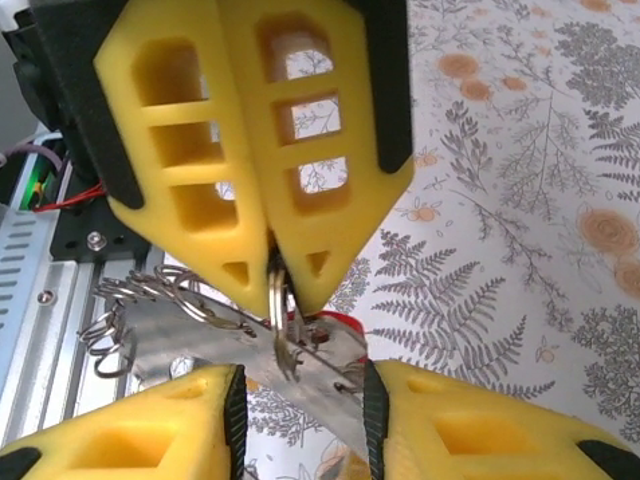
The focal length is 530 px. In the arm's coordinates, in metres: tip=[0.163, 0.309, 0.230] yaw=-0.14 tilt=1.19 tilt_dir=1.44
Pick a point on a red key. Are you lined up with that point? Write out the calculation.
Red key: at (330, 326)
Where the gripper would land if lowered vertically: below the image
Gap right in the image: about 0.005 m
Gap up in the image: about 0.014 m
Image right, in the arm's axes = (cos(yaw), sin(yaw)) = (cos(-0.14), sin(-0.14)) = (0.990, -0.140)
Image up, in the arm's axes = (-sin(yaw), cos(yaw)) = (0.140, 0.990)
Move = gap right * image right + gap up * image up = 0.005 * (0.990, -0.140) + 0.014 * (0.140, 0.990) = (0.007, 0.013) m
Target = tip + move = (0.163, 0.309) + (0.007, 0.013) = (0.170, 0.322) m
Length of the move = sqrt(0.007^2 + 0.013^2) = 0.015 m
Lined up (within 0.02 m)? 0.015 < 0.02, so yes
